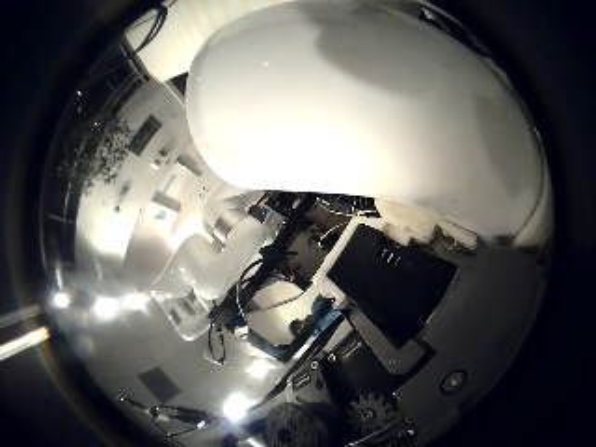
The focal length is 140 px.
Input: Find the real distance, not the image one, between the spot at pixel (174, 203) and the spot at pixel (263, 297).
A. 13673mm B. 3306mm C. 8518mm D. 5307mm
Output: B
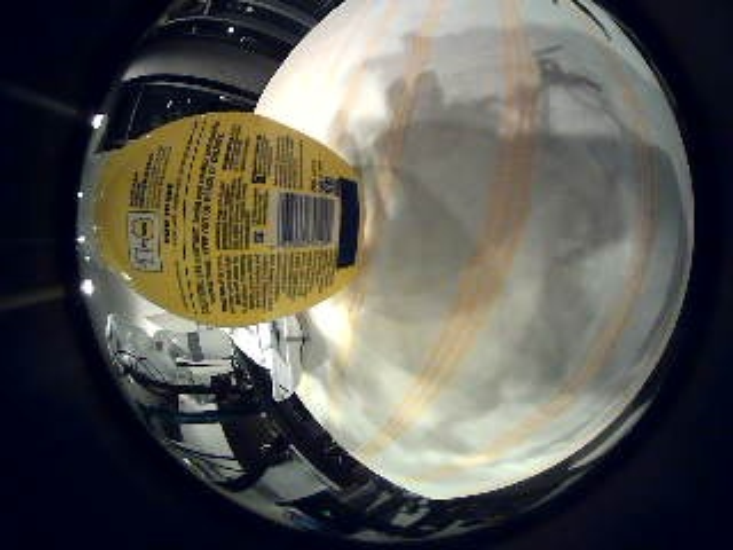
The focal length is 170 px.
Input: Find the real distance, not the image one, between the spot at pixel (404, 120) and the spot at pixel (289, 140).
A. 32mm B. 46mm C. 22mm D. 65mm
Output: D
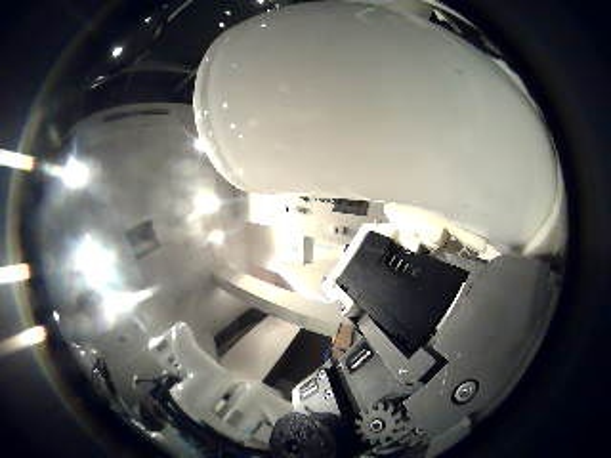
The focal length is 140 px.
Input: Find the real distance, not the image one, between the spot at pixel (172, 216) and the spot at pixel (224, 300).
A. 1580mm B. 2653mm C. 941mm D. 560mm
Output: B
